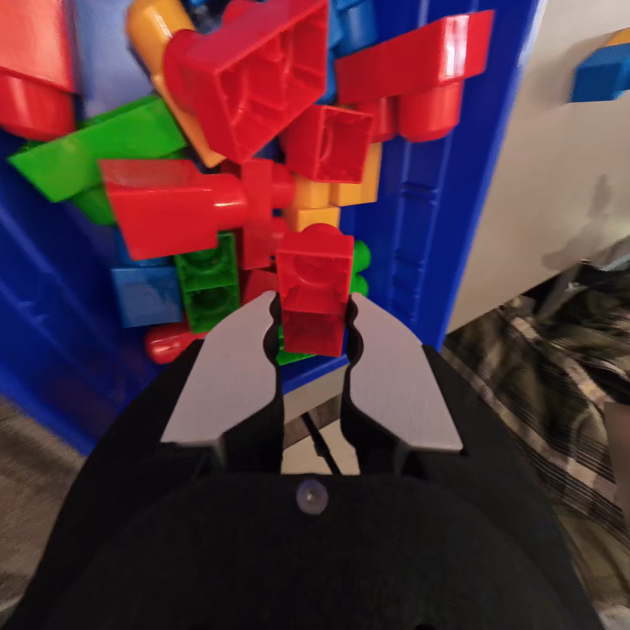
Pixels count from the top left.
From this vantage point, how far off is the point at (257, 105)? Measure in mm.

Roughly 115 mm

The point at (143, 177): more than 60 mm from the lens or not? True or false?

True

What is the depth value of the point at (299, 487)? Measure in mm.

Roughly 51 mm

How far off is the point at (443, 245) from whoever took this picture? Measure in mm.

Roughly 168 mm

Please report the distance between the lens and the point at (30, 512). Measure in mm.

Roughly 1131 mm

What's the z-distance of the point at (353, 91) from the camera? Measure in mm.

Roughly 138 mm

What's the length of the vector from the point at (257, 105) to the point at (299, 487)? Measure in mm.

Roughly 142 mm

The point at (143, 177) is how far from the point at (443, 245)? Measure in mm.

Roughly 164 mm

